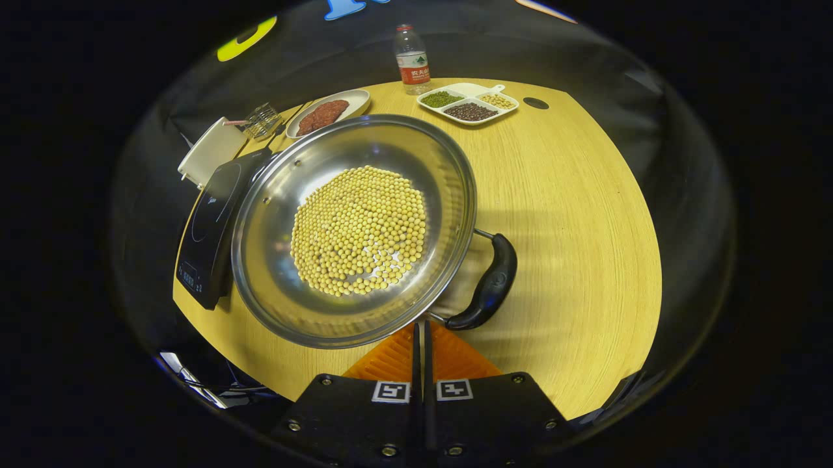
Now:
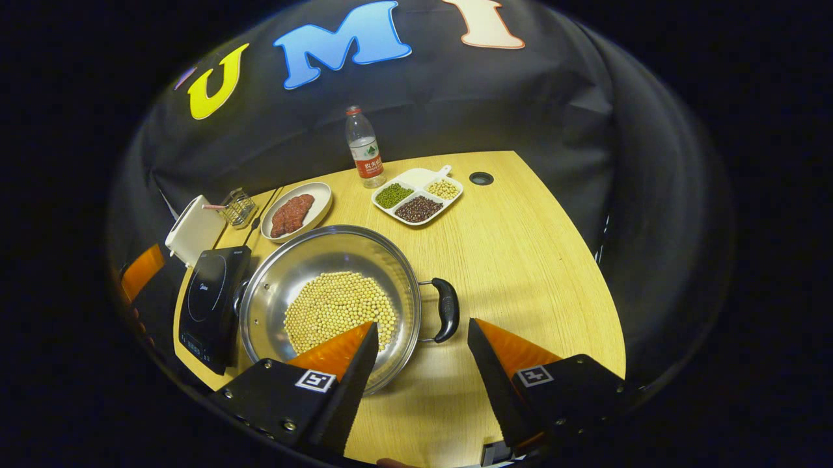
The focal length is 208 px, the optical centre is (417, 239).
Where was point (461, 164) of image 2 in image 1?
[514, 89]
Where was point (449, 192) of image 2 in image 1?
[503, 105]
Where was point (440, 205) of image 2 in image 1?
[494, 112]
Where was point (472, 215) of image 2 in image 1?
[529, 128]
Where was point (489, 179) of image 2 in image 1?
[544, 106]
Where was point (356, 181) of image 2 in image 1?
[398, 90]
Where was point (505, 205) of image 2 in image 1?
[562, 129]
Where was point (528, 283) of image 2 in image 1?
[588, 203]
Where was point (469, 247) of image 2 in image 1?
[527, 155]
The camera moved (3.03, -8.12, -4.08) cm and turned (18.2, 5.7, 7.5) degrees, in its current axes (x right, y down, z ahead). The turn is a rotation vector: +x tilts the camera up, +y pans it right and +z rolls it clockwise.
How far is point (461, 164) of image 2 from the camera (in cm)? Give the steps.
Match in image 1: (514, 89)
Lens distortion: too large to triangulate
Depth by eye ≈ 49.3 cm
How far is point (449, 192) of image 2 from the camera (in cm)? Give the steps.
Match in image 1: (503, 105)
Lens distortion: too large to triangulate
Depth by eye ≈ 40.2 cm
